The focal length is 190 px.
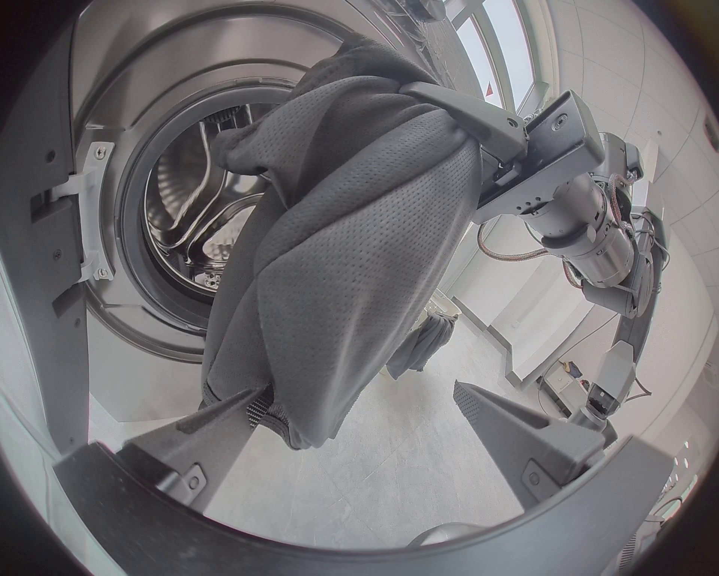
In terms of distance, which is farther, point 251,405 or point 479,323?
point 479,323

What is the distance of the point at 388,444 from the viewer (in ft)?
1.686

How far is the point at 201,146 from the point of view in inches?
10.17

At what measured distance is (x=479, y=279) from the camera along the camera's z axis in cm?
207.9

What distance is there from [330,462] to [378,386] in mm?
352

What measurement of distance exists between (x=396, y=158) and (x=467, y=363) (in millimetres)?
1542

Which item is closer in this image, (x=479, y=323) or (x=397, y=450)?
(x=397, y=450)

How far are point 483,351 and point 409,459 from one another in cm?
151.4

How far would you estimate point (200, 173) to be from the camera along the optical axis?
29.1 cm

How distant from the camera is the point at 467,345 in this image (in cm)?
152.3

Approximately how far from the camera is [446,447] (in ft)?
1.923

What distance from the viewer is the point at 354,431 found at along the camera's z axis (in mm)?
506

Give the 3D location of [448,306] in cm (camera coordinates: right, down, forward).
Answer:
(44.3, 9.5, 90.9)

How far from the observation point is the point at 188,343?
21.2 centimetres

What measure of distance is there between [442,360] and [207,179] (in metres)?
1.335

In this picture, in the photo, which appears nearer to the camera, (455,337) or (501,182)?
(501,182)

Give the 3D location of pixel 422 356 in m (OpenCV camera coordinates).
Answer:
(0.223, 0.240, 0.640)
